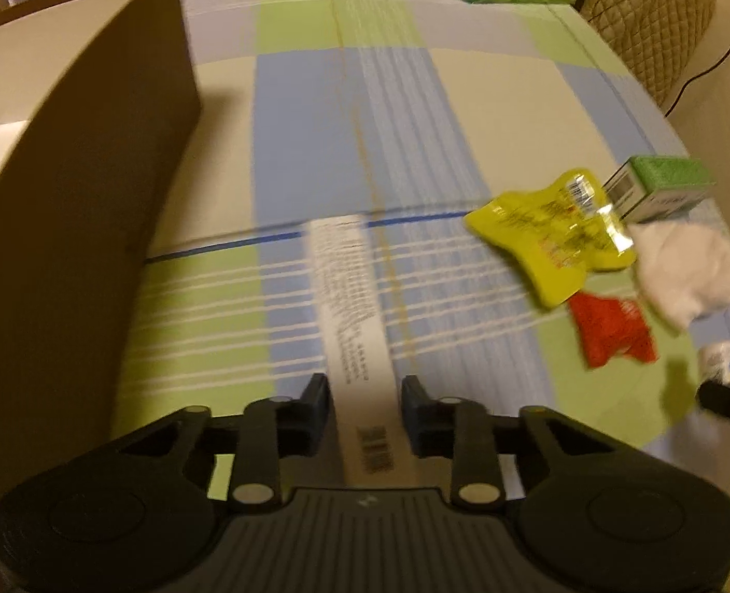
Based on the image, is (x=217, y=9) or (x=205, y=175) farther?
(x=217, y=9)

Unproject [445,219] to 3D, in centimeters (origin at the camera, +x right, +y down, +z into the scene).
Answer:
(4.8, -4.6, 22.4)

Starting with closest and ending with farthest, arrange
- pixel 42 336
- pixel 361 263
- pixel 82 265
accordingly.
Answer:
1. pixel 42 336
2. pixel 82 265
3. pixel 361 263

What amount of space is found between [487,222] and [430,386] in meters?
0.105

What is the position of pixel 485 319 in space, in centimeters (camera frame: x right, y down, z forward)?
(6.6, 1.3, 20.5)

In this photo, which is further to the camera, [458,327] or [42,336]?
[458,327]

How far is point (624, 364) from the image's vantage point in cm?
20.5

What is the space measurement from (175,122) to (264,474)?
0.694ft

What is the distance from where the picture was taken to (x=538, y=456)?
7.2cm

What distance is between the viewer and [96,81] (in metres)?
0.107

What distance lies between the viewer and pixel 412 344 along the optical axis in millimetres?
195

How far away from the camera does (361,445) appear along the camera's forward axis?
0.166 meters

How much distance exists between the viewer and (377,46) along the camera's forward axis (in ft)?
0.910

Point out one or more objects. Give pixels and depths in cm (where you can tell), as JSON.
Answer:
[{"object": "long white carton", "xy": [351, 319]}, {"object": "brown cardboard box", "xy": [80, 183], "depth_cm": 11.7}]

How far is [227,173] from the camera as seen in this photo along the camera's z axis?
217 millimetres

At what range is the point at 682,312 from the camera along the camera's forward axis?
0.204 meters

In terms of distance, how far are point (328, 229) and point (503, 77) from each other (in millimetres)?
223

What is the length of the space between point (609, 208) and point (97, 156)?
0.299 metres
